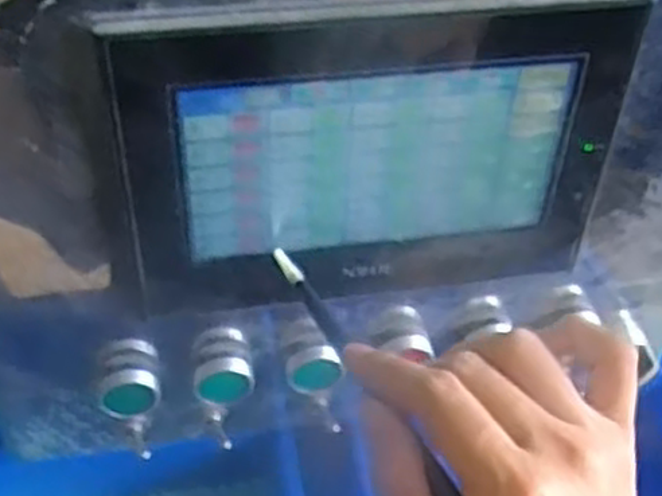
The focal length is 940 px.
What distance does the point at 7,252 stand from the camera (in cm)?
38.0

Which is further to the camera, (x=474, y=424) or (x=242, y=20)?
(x=242, y=20)

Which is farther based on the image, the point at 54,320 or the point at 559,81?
the point at 54,320

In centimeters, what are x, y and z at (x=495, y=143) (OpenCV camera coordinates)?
(6.8, -4.3, 38.6)

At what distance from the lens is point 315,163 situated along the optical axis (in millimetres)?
376

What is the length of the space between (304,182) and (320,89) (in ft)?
0.151

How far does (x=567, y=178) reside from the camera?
0.404 m

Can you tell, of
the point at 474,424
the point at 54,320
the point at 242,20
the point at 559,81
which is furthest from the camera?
the point at 54,320

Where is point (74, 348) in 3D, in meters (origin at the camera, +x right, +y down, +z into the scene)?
(-0.119, 0.047, 0.435)

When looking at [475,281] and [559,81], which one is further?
[475,281]

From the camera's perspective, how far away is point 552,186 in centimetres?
40.4

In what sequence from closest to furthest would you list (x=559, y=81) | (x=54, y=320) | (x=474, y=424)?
1. (x=474, y=424)
2. (x=559, y=81)
3. (x=54, y=320)

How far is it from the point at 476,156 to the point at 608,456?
0.137 m

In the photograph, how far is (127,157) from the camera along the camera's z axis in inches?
13.99

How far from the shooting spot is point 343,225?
40.1cm

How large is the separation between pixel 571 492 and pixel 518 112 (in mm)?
157

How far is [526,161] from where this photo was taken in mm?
394

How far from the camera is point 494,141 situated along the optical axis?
0.386 metres

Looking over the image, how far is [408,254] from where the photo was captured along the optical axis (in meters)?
0.418

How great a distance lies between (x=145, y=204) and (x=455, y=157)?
128mm

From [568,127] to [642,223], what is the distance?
0.084 metres

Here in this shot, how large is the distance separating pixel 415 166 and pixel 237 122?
3.07 inches

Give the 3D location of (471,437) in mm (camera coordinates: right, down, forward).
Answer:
(44, 60, 294)
